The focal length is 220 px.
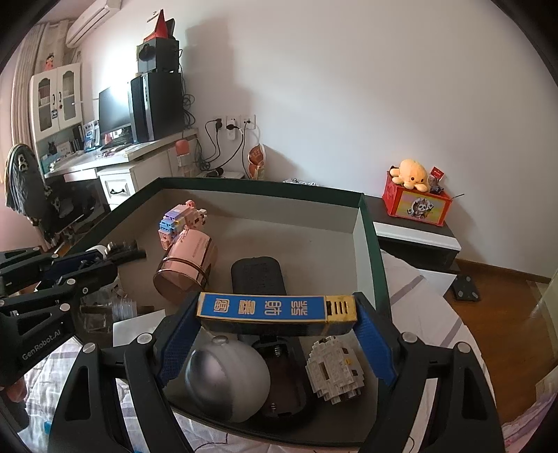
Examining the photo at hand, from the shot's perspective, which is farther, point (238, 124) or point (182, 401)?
point (238, 124)

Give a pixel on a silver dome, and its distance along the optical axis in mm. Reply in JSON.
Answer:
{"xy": [224, 379], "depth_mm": 75}

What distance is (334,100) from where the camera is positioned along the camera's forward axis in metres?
0.854

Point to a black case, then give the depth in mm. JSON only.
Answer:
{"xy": [258, 279], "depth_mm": 180}

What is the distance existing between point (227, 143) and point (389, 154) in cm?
87.4

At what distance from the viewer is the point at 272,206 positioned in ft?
0.842

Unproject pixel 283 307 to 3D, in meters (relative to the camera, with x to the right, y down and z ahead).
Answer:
(0.004, 0.031, 0.094)

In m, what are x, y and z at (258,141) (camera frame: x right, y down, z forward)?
(-0.089, -0.519, 1.073)

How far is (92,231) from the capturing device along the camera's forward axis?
169mm

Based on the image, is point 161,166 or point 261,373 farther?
point 161,166

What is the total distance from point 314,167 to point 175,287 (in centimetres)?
105.7

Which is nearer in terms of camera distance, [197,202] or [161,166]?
[197,202]

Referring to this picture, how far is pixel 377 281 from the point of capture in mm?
133

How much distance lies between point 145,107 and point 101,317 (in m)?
1.039

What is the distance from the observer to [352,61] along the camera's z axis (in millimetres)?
709

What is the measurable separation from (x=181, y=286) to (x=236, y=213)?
141 millimetres

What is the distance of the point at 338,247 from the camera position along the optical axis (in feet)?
0.759

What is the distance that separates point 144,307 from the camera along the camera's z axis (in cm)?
15.2

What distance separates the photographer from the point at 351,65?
0.724 m
